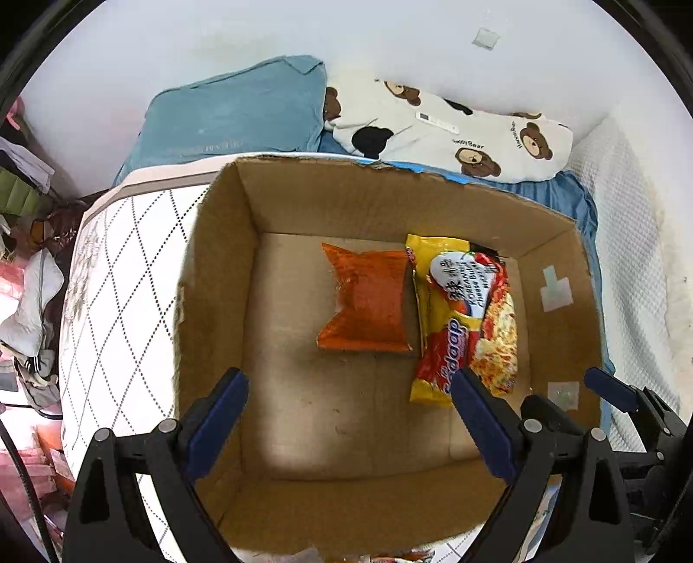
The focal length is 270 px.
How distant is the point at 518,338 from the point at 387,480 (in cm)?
21.6

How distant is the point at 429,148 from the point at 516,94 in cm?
51.0

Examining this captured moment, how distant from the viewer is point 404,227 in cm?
23.9

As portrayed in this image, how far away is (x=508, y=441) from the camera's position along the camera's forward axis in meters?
0.061

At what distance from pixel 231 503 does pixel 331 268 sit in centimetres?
22.6

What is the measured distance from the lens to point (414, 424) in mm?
225

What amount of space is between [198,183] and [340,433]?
30.3cm

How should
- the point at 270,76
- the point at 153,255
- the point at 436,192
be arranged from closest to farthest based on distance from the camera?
the point at 436,192, the point at 153,255, the point at 270,76

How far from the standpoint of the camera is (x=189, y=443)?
61 mm

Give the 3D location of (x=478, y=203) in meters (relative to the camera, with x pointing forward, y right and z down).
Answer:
(0.197, 0.109, -0.076)

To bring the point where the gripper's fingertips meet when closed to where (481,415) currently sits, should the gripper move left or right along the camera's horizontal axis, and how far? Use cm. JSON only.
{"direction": "right", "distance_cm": 4.8}

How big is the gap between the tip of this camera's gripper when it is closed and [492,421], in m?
0.076

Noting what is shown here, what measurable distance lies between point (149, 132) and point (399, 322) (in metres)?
1.064

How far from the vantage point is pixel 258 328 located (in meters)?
0.230

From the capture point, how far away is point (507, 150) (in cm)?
72.5

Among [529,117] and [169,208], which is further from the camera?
[529,117]

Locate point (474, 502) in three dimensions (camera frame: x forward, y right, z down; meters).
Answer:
(0.137, 0.094, 0.157)

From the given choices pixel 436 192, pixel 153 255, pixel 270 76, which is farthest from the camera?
pixel 270 76

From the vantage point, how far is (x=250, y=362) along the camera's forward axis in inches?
8.65

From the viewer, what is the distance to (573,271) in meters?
0.208

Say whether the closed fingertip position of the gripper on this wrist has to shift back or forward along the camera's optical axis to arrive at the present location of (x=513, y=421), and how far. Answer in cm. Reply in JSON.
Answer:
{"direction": "back", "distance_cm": 6.2}

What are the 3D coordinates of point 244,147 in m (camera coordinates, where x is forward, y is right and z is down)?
(0.689, -0.323, -0.451)

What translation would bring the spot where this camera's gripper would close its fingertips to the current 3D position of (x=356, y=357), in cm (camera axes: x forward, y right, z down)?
(10.5, 0.7, 2.3)

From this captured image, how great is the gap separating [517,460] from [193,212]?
1.044ft

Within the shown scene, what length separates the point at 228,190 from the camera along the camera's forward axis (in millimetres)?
163

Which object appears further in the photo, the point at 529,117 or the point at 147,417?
the point at 529,117

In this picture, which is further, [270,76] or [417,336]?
[270,76]
